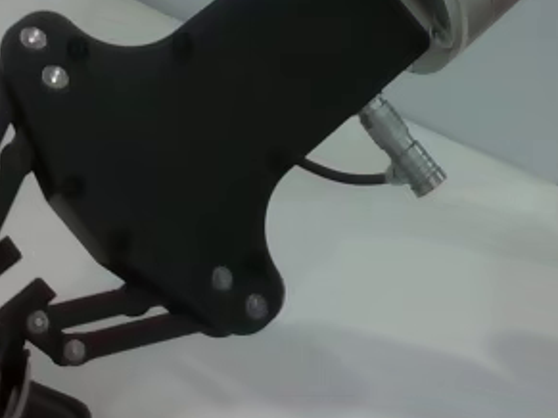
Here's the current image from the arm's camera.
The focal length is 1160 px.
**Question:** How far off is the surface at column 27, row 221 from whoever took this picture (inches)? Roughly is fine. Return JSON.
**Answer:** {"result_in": 19}

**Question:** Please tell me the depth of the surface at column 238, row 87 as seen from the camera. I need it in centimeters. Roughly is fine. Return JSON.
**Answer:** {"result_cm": 28}

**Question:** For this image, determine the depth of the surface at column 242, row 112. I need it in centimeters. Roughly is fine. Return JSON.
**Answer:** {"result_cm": 28}

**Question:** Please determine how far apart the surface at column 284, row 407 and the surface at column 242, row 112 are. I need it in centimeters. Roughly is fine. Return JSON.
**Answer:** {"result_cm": 17}

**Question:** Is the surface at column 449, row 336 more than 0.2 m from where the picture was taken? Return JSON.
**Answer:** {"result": true}

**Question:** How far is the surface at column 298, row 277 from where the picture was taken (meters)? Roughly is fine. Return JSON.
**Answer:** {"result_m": 0.53}

